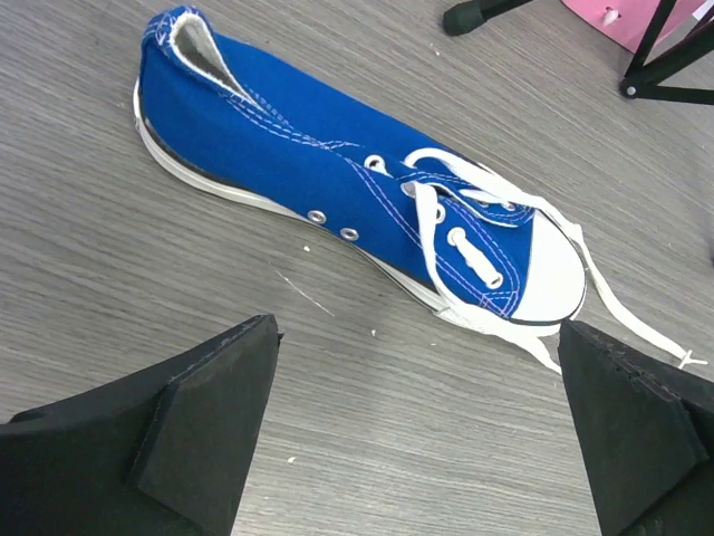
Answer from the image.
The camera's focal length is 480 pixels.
Operator: aligned with the shoe located at [328, 164] within 20 millimetres? Reply YES or NO.
Robot: NO
Operator: Is the shoe located at [328, 164] beyond where the jaws end up after a 50 millimetres advance along their pointing direction? Reply YES or NO.
Robot: YES
